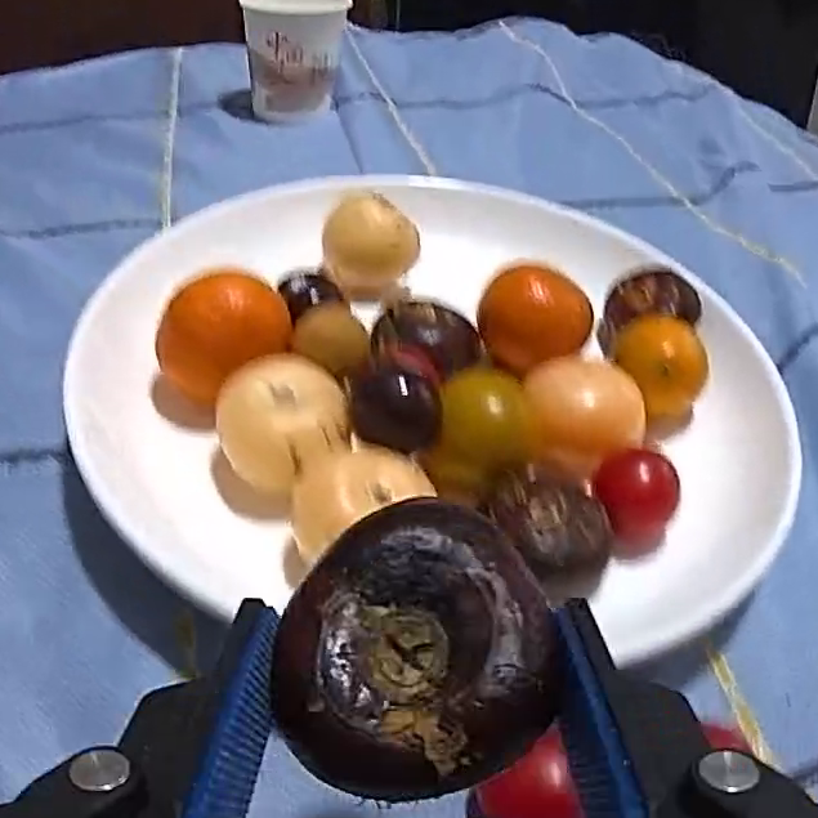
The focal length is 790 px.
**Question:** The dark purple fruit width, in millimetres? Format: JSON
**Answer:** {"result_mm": 43}

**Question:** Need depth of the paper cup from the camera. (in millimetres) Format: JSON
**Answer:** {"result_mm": 457}

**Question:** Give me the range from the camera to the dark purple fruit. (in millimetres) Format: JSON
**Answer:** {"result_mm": 106}

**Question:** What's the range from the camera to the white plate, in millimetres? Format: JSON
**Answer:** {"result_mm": 222}

